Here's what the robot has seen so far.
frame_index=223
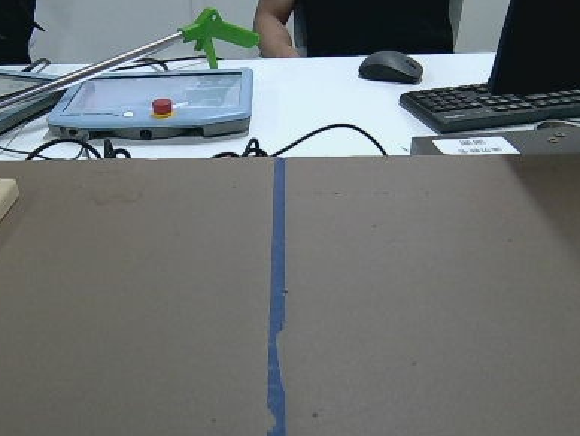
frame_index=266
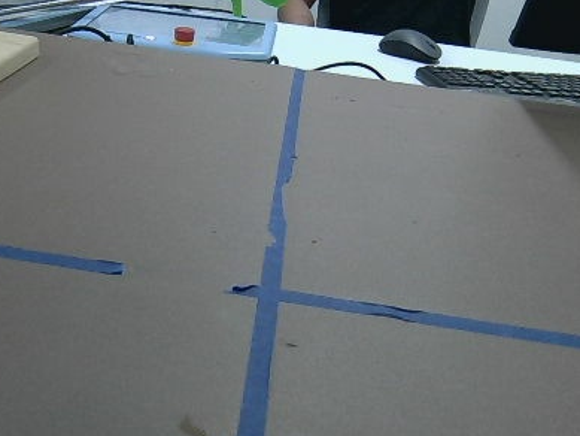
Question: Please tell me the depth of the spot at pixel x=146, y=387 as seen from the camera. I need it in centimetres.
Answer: Approximately 25.8cm.

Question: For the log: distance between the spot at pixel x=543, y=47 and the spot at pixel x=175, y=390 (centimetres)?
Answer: Approximately 61.3cm.

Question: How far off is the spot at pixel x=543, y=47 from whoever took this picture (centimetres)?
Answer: Approximately 73.8cm.

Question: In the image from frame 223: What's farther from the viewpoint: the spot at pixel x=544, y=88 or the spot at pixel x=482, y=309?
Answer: The spot at pixel x=544, y=88.

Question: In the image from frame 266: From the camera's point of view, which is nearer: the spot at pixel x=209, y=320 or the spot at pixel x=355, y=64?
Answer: The spot at pixel x=209, y=320.

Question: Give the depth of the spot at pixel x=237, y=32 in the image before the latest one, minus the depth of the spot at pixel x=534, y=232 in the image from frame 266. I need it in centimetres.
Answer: 76.8cm.

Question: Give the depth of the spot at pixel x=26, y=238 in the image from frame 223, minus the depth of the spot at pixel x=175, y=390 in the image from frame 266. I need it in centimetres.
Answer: 27.4cm.

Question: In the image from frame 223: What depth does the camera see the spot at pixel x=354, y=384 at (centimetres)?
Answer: Approximately 39.4cm.

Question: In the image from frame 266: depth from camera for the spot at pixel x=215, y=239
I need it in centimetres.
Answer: Approximately 36.7cm.

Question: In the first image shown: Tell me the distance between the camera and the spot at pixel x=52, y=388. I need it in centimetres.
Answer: Approximately 38.4cm.

